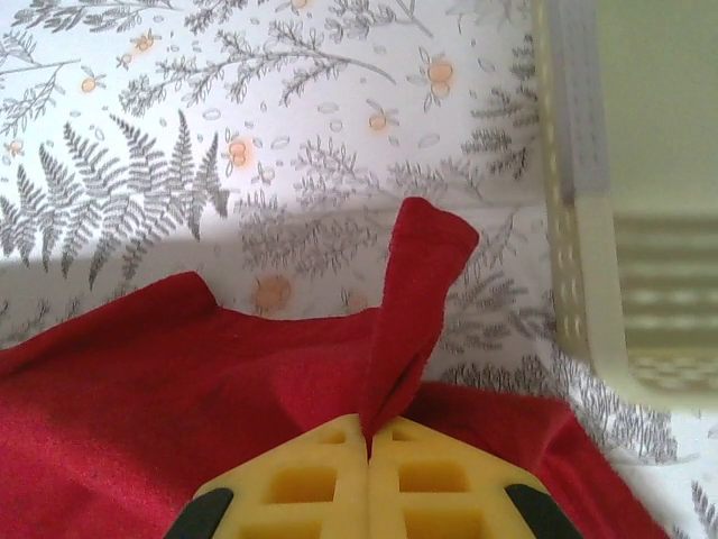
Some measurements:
Prompt: The spot at pixel (138, 316) closer than the spot at pixel (620, 330)? Answer yes or no.
Response: No.

Prompt: The spot at pixel (578, 431) closer than the spot at pixel (257, 501)? Answer yes or no.
Response: No.

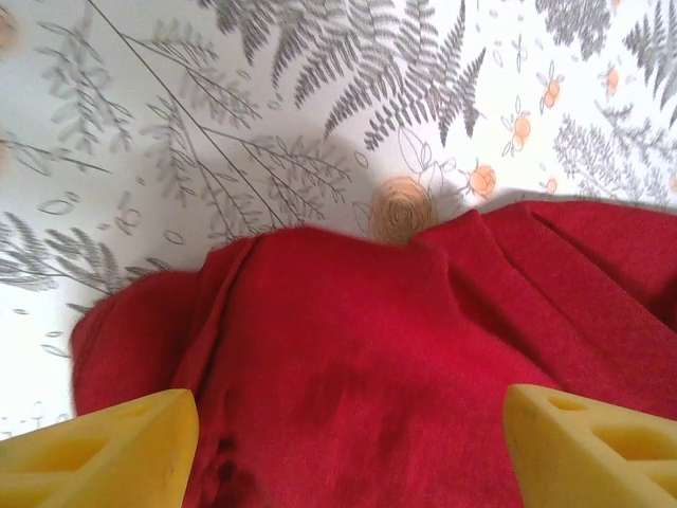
Prompt: The spot at pixel (595, 246) closer than the spot at pixel (116, 294)? Answer yes or no.
Response: No.

Prompt: The spot at pixel (113, 256) closer than the spot at pixel (340, 180)? Answer yes or no.
Response: Yes.

